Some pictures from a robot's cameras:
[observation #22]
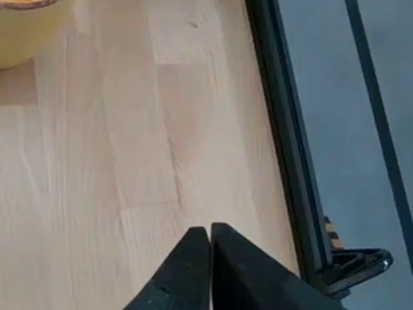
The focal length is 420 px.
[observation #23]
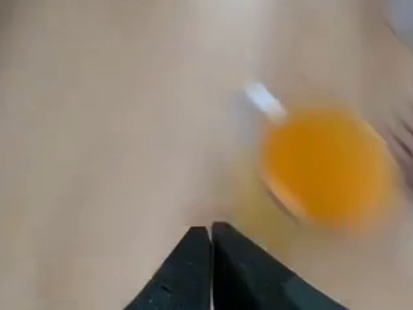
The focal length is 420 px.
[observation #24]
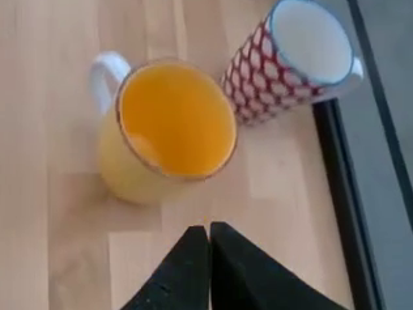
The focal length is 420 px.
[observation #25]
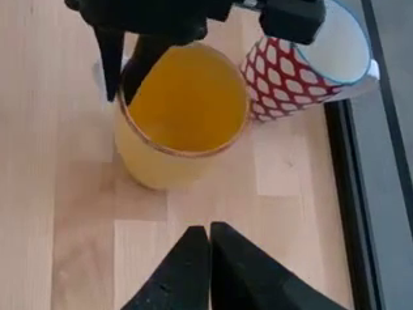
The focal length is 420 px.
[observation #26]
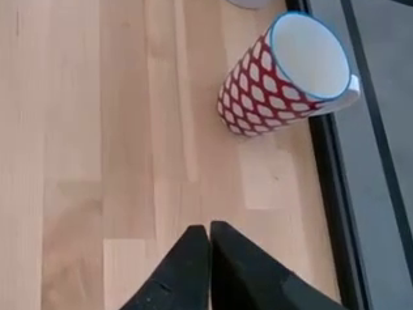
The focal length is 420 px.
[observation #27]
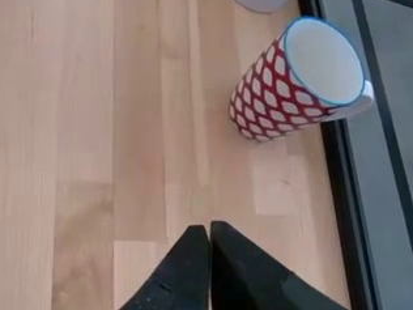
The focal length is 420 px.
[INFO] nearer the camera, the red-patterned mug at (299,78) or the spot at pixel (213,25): The red-patterned mug at (299,78).
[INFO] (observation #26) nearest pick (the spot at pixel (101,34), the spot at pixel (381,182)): The spot at pixel (101,34).
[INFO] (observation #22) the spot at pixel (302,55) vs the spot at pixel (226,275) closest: The spot at pixel (226,275).
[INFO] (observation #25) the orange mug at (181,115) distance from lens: 0.34 m.
